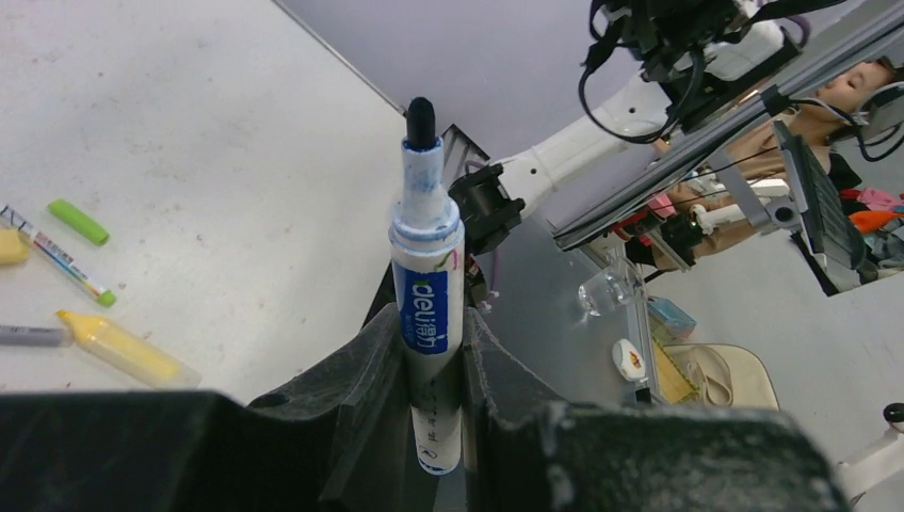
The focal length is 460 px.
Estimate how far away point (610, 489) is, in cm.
3.0
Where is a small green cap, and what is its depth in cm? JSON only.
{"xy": [61, 207], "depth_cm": 34.5}
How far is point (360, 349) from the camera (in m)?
0.102
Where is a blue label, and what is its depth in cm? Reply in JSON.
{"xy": [422, 288], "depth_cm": 8.9}
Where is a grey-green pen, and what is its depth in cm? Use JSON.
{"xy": [20, 336], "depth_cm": 29.4}
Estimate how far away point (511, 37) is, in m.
0.697
